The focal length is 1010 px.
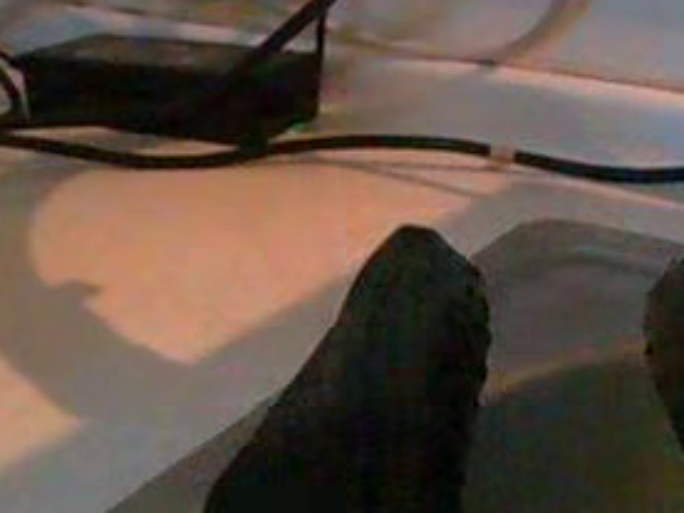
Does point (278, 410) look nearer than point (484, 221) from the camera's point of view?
Yes

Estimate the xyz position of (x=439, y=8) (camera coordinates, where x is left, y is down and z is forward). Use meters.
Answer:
(-0.041, -0.105, 0.413)

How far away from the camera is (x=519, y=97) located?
40.2 cm

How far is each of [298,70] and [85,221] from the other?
0.123m

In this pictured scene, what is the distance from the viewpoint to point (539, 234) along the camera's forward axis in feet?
1.109

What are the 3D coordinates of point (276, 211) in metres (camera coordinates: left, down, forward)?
(0.024, -0.017, 0.373)

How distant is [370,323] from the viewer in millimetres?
83

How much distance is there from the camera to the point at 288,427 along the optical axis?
0.241ft

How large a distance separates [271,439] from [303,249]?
27.1 centimetres

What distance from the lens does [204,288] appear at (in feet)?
1.048

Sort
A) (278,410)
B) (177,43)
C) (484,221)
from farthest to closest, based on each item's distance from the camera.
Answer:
(177,43)
(484,221)
(278,410)

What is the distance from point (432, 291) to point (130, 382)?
19.6 centimetres

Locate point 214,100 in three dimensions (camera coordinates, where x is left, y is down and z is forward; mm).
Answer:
(55, -68, 443)

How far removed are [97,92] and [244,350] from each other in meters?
0.228

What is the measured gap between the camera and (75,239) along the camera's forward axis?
36.0 centimetres

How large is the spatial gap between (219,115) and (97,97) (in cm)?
6.4

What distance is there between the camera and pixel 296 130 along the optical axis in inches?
17.74

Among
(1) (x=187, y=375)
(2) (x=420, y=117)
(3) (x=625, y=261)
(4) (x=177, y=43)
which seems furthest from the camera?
(4) (x=177, y=43)

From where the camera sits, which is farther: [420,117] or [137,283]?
[420,117]

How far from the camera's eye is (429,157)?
1.370 ft

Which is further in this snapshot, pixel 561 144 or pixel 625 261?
pixel 561 144

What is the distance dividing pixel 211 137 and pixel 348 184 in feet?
0.268

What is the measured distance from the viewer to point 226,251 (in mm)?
344
